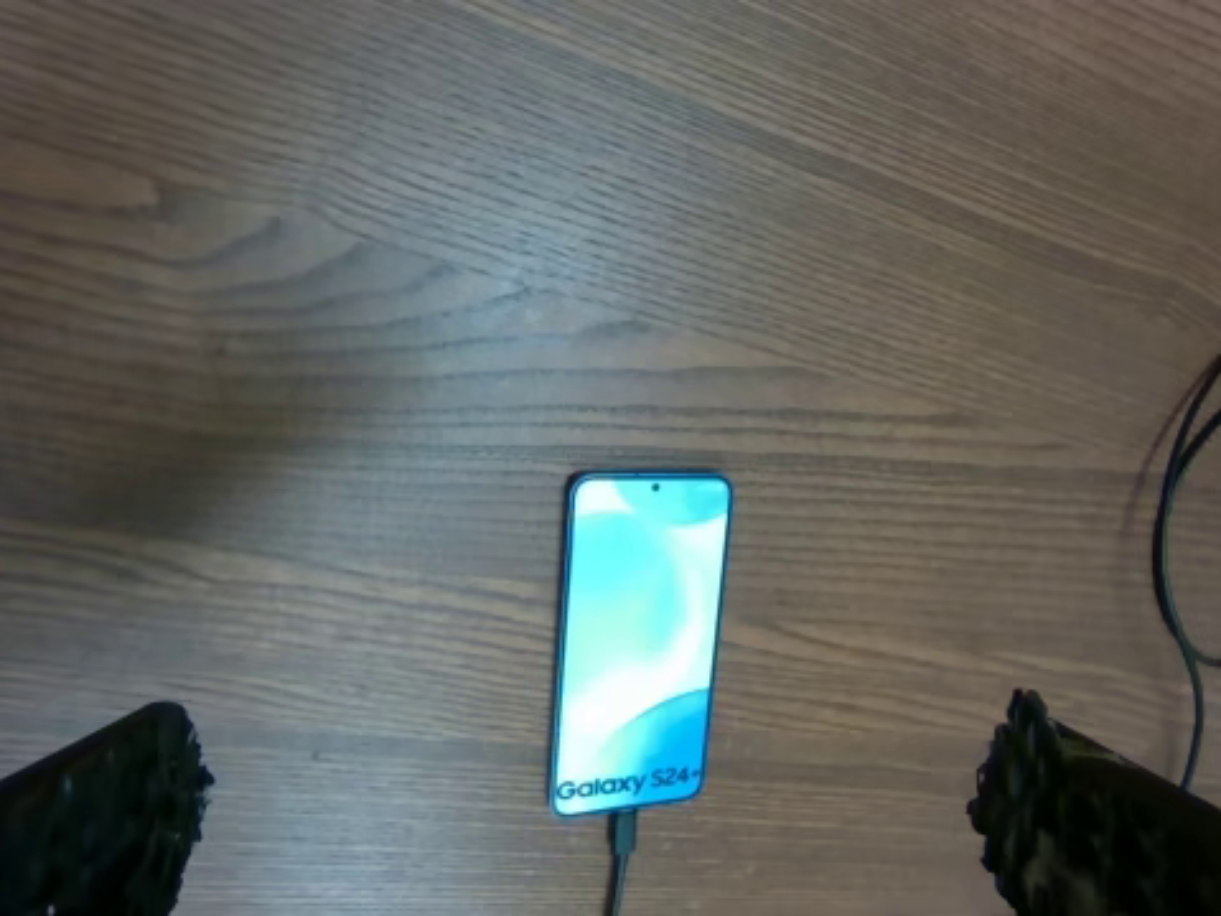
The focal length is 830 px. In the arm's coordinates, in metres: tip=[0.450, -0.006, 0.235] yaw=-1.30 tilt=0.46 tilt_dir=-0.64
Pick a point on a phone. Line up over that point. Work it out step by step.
Phone: pixel (647, 517)
Where the gripper would land: (375, 438)
Error right in the picture ≈ 0.111 m
Error up in the picture ≈ -0.038 m
Picture right, in the arm's axes = (cos(yaw), sin(yaw)) = (cos(-1.30), sin(-1.30)) = (0.267, -0.964)
Picture up, in the arm's axes = (-sin(yaw), cos(yaw)) = (0.964, 0.267)
Move = error right × picture right + error up × picture up = 0.111 × (0.267, -0.964) + (-0.038) × (0.964, 0.267) = (-0.007, -0.117) m
Goal = tip + move = (0.450, -0.006) + (-0.007, -0.117) = (0.443, -0.123) m
Length of the move = √((-0.007)² + (-0.117)²) = 0.117 m
Lined up to begin with (within 0.02 m)? 0.117 ≥ 0.02, so no
